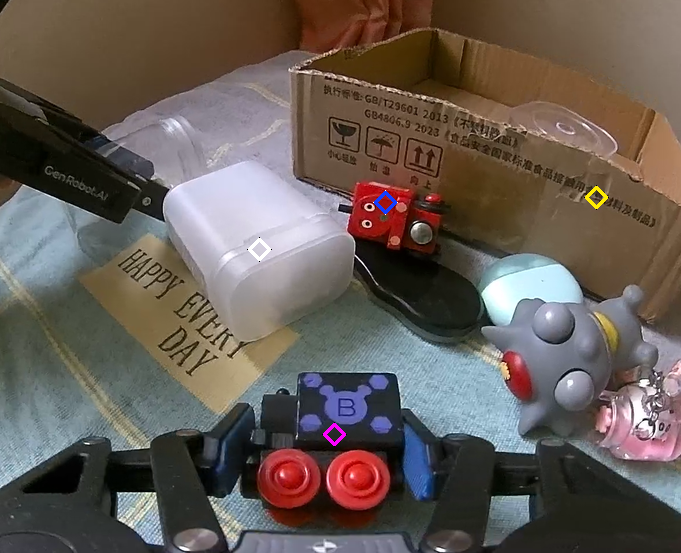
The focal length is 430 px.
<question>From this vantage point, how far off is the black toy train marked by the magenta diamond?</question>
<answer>119 millimetres.</answer>
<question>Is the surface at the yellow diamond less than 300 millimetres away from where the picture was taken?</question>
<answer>Yes.</answer>
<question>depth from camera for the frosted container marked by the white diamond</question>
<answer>169 millimetres.</answer>
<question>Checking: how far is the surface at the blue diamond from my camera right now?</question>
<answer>200 millimetres.</answer>
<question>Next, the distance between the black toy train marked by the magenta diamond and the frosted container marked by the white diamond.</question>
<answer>82 millimetres.</answer>
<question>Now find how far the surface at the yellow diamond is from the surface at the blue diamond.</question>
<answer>108 millimetres.</answer>
